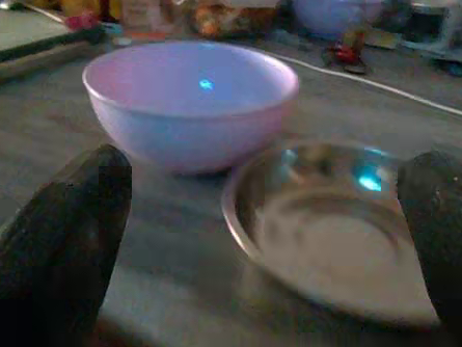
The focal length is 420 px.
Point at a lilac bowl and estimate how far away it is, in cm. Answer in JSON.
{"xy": [190, 103], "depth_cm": 36.3}
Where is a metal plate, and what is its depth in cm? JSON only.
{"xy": [336, 227], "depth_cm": 23.8}
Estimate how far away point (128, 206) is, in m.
0.10
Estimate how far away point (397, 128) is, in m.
0.37
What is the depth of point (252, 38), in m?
0.62
